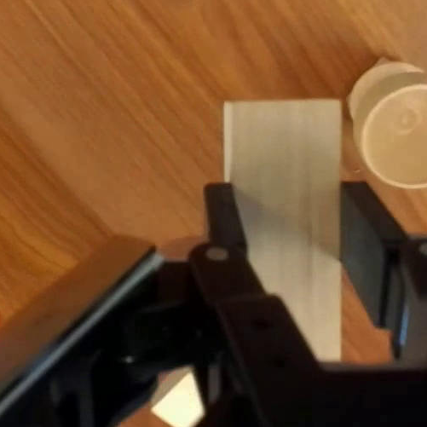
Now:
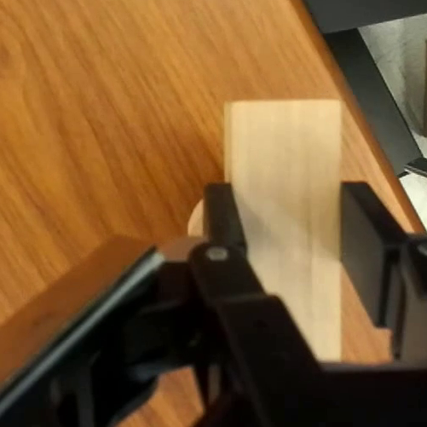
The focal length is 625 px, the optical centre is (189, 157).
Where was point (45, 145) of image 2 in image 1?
[223, 50]
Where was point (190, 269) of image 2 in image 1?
on the gripper
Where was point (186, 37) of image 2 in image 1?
out of view
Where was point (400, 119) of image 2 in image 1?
out of view
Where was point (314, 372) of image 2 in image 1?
on the gripper
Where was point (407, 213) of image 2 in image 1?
out of view
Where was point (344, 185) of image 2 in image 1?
on the gripper
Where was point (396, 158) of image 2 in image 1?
out of view
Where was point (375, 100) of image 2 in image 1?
out of view
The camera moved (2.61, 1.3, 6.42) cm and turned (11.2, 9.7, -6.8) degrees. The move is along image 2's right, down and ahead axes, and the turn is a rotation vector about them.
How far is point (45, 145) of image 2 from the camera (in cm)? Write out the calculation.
In image 1: (223, 50)
Lens distortion: small
With the camera's turn undone = (223, 50) rotated by (-11.2, -9.7, 6.8) degrees = (122, 171)
Disparity in x = 122 - 45 = 77 px
Pixels from centre = 122 - 189 = -67 px
Depth = (focal length * move right - pixels from centre * move ahead) / disparity = (625 * 2.61 - (-67) * 6.42) / 77 = (1631.25 - (-430.14)) / 77 = 2061.39 / 77 = 26.8 cm
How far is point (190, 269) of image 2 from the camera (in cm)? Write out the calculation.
In image 1: it moves with the camera, so can't triangulate
Depth by eye: about 12.4 cm
